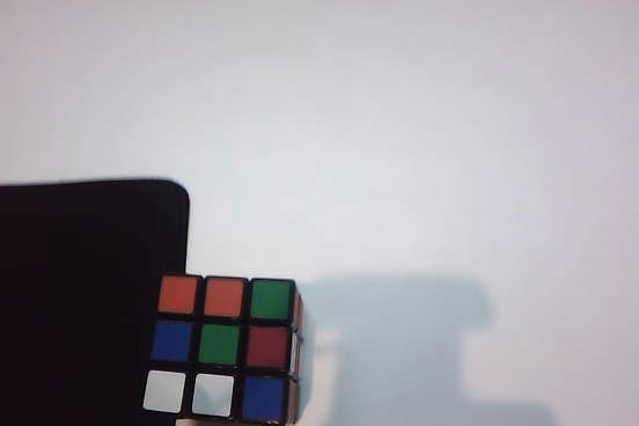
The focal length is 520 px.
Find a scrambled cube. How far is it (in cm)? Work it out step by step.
Pixel: (226, 347)
Edges: (219, 420), (232, 277)
Size in pixels = √((232 − 219)² + (420 − 277)²) = 144 px
True size ≈ 5.5 cm
Distance = focal length × true size ÷ size in pixels = 520 × 5.5 ÷ 144 = 19.9 cm
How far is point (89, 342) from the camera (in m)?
0.269
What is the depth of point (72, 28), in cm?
32.7
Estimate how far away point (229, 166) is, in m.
0.289
